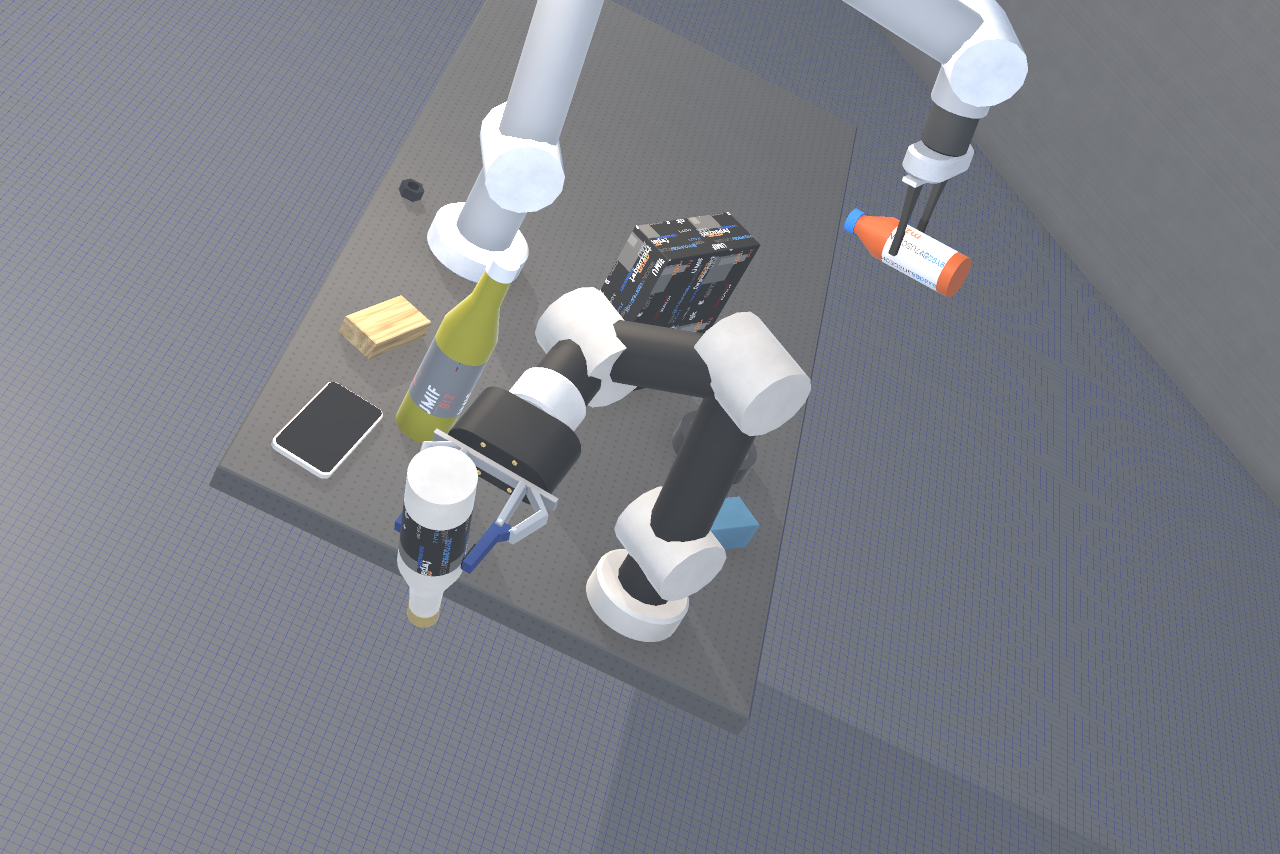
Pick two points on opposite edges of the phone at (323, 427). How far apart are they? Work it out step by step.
Actual size ≈ 6.9 cm
Opposite edges: (303, 408), (351, 452)
Size in pixels = √((351 − 303)² + (452 − 408)²) = 65 px
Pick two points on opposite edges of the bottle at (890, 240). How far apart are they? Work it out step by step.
Actual size ≈ 16.7 cm
Opposite edges: (847, 217), (964, 280)
Size in pixels = √((964 − 847)² + (280 − 217)²) = 133 px
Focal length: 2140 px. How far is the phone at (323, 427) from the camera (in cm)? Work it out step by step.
Depth = focal length × actual size ÷ size in pixels = 2140 × 6.9 ÷ 65 = 227.2 cm
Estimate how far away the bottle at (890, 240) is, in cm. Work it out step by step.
Depth = focal length × actual size ÷ size in pixels = 2140 × 16.7 ÷ 133 = 268.7 cm
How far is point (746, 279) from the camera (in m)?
2.803
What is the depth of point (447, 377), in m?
2.202
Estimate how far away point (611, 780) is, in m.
3.104
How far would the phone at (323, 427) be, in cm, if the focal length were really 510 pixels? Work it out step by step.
Depth = focal length × actual size ÷ size in pixels = 510 × 6.9 ÷ 65 = 54.1 cm
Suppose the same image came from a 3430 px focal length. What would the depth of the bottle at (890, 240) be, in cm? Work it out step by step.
Depth = focal length × actual size ÷ size in pixels = 3430 × 16.7 ÷ 133 = 430.7 cm
